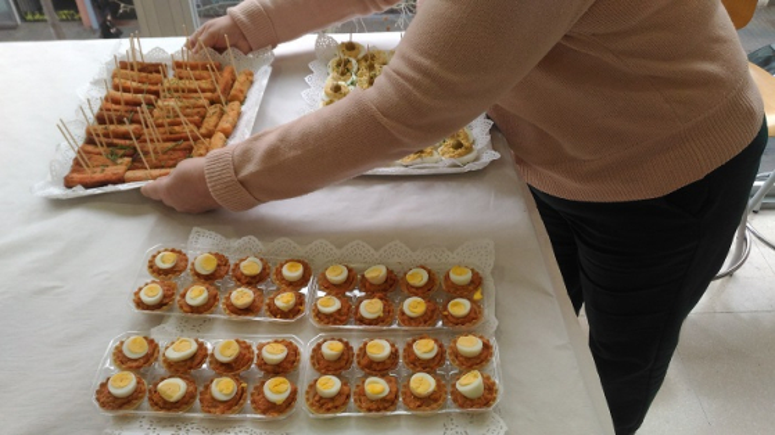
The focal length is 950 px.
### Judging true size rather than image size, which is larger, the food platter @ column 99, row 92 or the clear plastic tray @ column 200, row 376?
the food platter

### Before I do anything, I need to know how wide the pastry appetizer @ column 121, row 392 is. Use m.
0.050 m

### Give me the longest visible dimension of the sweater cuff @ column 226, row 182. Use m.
0.073 m

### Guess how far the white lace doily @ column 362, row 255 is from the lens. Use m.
1.082 m

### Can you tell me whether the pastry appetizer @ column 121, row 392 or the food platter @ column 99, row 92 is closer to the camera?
the pastry appetizer

